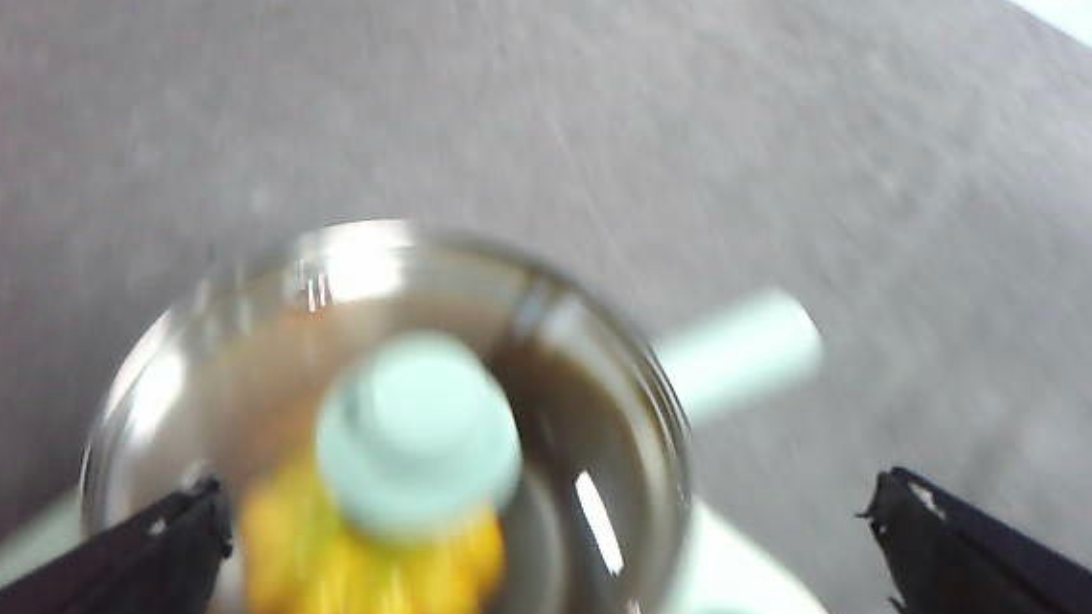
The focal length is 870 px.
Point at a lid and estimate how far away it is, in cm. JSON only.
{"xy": [438, 434], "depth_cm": 19.6}
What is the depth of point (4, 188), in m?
0.416
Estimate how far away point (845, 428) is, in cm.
43.8
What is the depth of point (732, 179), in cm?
51.9
